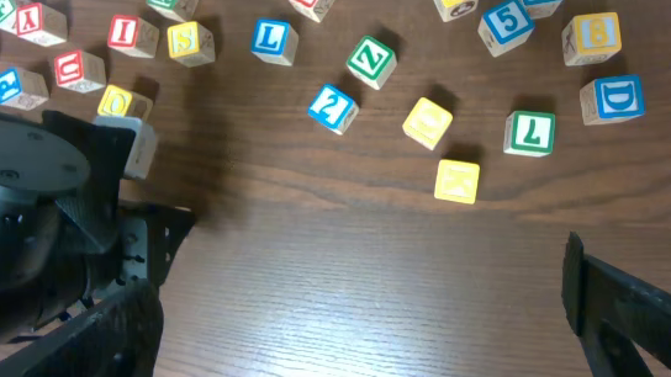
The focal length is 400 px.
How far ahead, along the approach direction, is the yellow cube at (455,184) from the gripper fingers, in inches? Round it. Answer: The fingertips would come level with the yellow cube at (455,184) after a forward move of 8 inches.
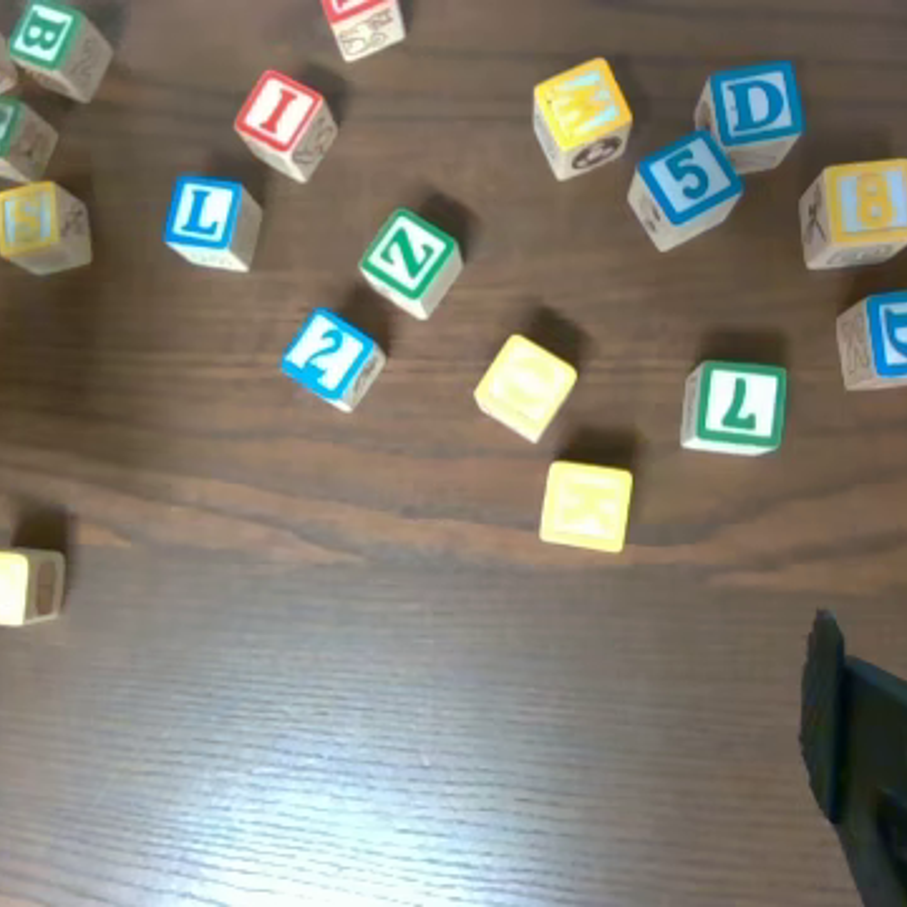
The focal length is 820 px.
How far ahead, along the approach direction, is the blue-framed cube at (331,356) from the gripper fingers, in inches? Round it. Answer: The fingertips would come level with the blue-framed cube at (331,356) after a forward move of 10 inches.
